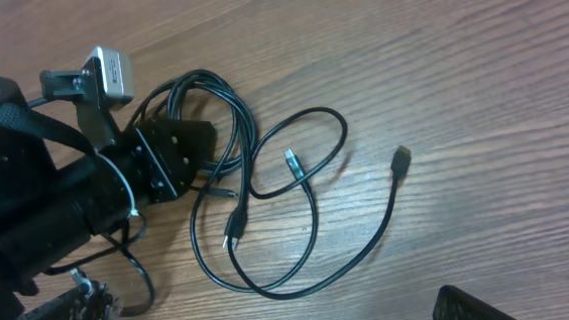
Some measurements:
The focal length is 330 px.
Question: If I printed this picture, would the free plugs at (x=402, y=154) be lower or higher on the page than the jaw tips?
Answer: The free plugs at (x=402, y=154) is higher in the picture.

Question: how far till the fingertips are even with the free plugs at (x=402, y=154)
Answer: Close to 21.0 cm.

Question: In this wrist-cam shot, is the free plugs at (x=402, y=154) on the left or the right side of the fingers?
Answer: Pretty sure it's right.

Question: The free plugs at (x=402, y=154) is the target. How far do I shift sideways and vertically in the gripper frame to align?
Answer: Move the gripper 11.3 cm to the right and 3.2 cm down.

